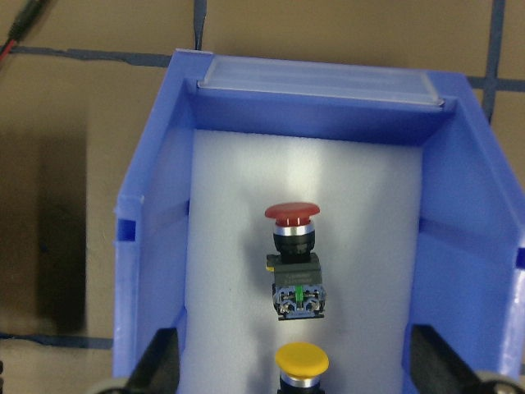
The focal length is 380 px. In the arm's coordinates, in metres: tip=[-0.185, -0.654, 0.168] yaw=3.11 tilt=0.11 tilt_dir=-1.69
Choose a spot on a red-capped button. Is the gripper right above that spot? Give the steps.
Red-capped button: pixel (289, 213)
Spot straight below the gripper: (280, 281)
Gap right in the image ≈ 0.007 m
Gap up in the image ≈ 0.046 m
Image right, in the arm's axes = (cos(yaw), sin(yaw)) = (cos(3.11), sin(3.11)) = (-1.000, 0.032)
Image up, in the arm's axes = (-sin(yaw), cos(yaw)) = (-0.032, -1.000)
Move = gap right × image right + gap up × image up = 0.007 × (-1.000, 0.032) + 0.046 × (-0.032, -1.000) = (-0.008, -0.046) m
New position = tip + move = (-0.185, -0.654) + (-0.008, -0.046) = (-0.193, -0.700) m
Distance to move = √((-0.008)² + (-0.046)²) = 0.047 m
Lined up (within 0.02 m)? 0.047 ≥ 0.02, so no
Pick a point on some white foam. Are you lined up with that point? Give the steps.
White foam: pixel (365, 185)
Spot straight below the gripper: (280, 281)
Gap right in the image ≈ 0.065 m
Gap up in the image ≈ 0.065 m
Image right, in the arm's axes = (cos(yaw), sin(yaw)) = (cos(3.11), sin(3.11)) = (-1.000, 0.032)
Image up, in the arm's axes = (-sin(yaw), cos(yaw)) = (-0.032, -1.000)
Move = gap right × image right + gap up × image up = 0.065 × (-1.000, 0.032) + 0.065 × (-0.032, -1.000) = (-0.067, -0.063) m
New position = tip + move = (-0.185, -0.654) + (-0.067, -0.063) = (-0.252, -0.717) m
Distance to move = √((-0.067)² + (-0.063)²) = 0.092 m
Lined up (within 0.02 m)? 0.092 ≥ 0.02, so no
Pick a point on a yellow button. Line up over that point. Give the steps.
Yellow button: pixel (301, 360)
Spot straight below the gripper: (280, 281)
Gap right in the image ≈ 0.014 m
Gap up in the image ≈ -0.059 m
Image right, in the arm's axes = (cos(yaw), sin(yaw)) = (cos(3.11), sin(3.11)) = (-1.000, 0.032)
Image up, in the arm's axes = (-sin(yaw), cos(yaw)) = (-0.032, -1.000)
Move = gap right × image right + gap up × image up = 0.014 × (-1.000, 0.032) + (-0.059) × (-0.032, -1.000) = (-0.012, 0.059) m
New position = tip + move = (-0.185, -0.654) + (-0.012, 0.059) = (-0.197, -0.595) m
Distance to move = √((-0.012)² + 0.059²) = 0.060 m
Lined up to begin with (within 0.02 m)? 0.060 ≥ 0.02, so no
